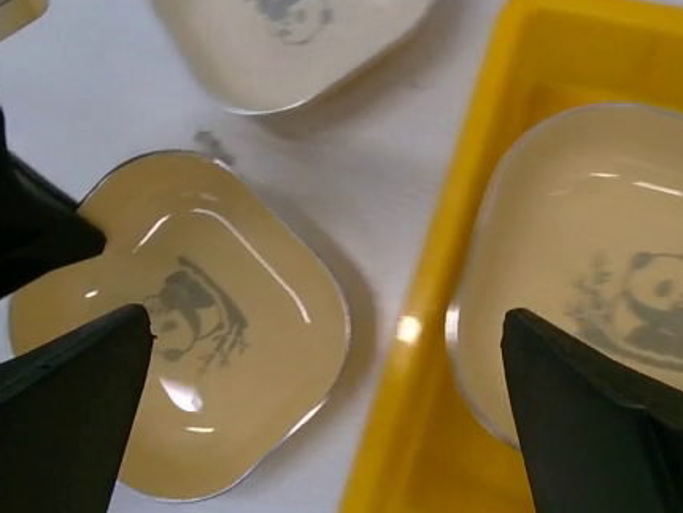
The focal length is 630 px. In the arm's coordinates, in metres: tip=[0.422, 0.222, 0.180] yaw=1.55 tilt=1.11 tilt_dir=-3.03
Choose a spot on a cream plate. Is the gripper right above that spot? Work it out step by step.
Cream plate: pixel (652, 294)
Going straight down, the gripper lands at: (397, 344)
Gap right in the picture ~ 0.099 m
Gap up in the picture ~ 0.021 m
Picture right, in the arm's axes = (cos(yaw), sin(yaw)) = (cos(1.55), sin(1.55)) = (0.021, 1.000)
Picture up, in the arm's axes = (-sin(yaw), cos(yaw)) = (-1.000, 0.021)
Move = gap right * picture right + gap up * picture up = 0.099 * (0.021, 1.000) + 0.021 * (-1.000, 0.021) = (-0.019, 0.099) m
Target = tip + move = (0.422, 0.222) + (-0.019, 0.099) = (0.403, 0.321) m
Distance to move = sqrt((-0.019)**2 + 0.099**2) = 0.101 m
Lined up (within 0.02 m)? 0.101 >= 0.02, so no
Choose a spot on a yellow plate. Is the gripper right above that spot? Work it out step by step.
Yellow plate: pixel (181, 326)
Going straight down, the gripper lands at: (397, 344)
Gap right in the picture ~ -0.120 m
Gap up in the picture ~ 0.013 m
Picture right, in the arm's axes = (cos(yaw), sin(yaw)) = (cos(1.55), sin(1.55)) = (0.021, 1.000)
Picture up, in the arm's axes = (-sin(yaw), cos(yaw)) = (-1.000, 0.021)
Move = gap right * picture right + gap up * picture up = -0.120 * (0.021, 1.000) + 0.013 * (-1.000, 0.021) = (-0.016, -0.120) m
Target = tip + move = (0.422, 0.222) + (-0.016, -0.120) = (0.406, 0.102) m
Distance to move = sqrt((-0.016)**2 + (-0.120)**2) = 0.121 m
Lined up (within 0.02 m)? 0.121 >= 0.02, so no
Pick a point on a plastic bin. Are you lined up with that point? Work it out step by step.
Plastic bin: pixel (588, 40)
Going straight down, the gripper lands at: (397, 344)
Gap right in the picture ~ 0.079 m
Gap up in the picture ~ 0.125 m
Picture right, in the arm's axes = (cos(yaw), sin(yaw)) = (cos(1.55), sin(1.55)) = (0.021, 1.000)
Picture up, in the arm's axes = (-sin(yaw), cos(yaw)) = (-1.000, 0.021)
Move = gap right * picture right + gap up * picture up = 0.079 * (0.021, 1.000) + 0.125 * (-1.000, 0.021) = (-0.123, 0.082) m
Target = tip + move = (0.422, 0.222) + (-0.123, 0.082) = (0.299, 0.304) m
Distance to move = sqrt((-0.123)**2 + 0.082**2) = 0.148 m
Lined up (within 0.02 m)? 0.148 >= 0.02, so no
